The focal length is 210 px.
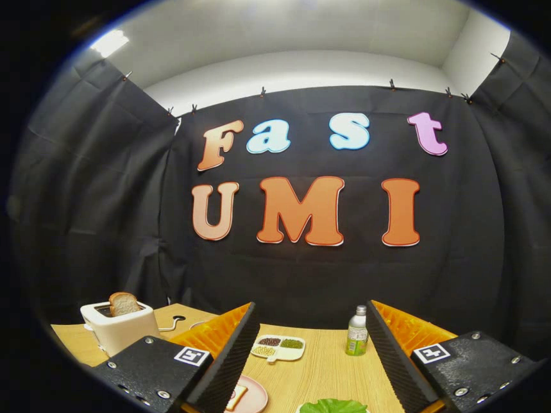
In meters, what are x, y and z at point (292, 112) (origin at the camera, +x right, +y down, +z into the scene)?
(0.073, -0.591, 1.048)

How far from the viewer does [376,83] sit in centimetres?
100.6

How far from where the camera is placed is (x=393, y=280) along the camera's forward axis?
2.281ft

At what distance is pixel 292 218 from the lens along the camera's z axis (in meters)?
0.887

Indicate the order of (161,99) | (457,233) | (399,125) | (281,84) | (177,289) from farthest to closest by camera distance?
(161,99), (281,84), (177,289), (399,125), (457,233)

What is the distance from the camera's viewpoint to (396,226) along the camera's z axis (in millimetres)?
743

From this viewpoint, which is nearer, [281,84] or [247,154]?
[247,154]

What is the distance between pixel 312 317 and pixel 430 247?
0.609 meters

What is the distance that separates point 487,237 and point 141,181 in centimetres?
189.5

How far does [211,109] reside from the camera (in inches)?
51.01

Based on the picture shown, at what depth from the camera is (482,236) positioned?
586 millimetres

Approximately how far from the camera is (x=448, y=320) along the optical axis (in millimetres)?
545

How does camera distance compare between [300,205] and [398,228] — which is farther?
[300,205]

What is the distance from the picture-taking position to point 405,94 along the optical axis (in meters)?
0.871

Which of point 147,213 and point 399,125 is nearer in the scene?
point 399,125

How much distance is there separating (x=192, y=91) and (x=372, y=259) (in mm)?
1941

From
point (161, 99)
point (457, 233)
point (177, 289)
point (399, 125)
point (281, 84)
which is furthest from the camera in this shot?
point (161, 99)

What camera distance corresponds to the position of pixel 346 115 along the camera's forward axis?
938 mm

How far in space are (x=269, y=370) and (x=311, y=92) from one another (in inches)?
56.42

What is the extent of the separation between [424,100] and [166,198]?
1.669 metres

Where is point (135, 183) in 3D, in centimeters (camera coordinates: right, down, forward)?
(-87.0, -17.1, 108.0)

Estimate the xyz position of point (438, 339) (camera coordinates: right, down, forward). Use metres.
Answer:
(0.075, 0.075, 0.058)
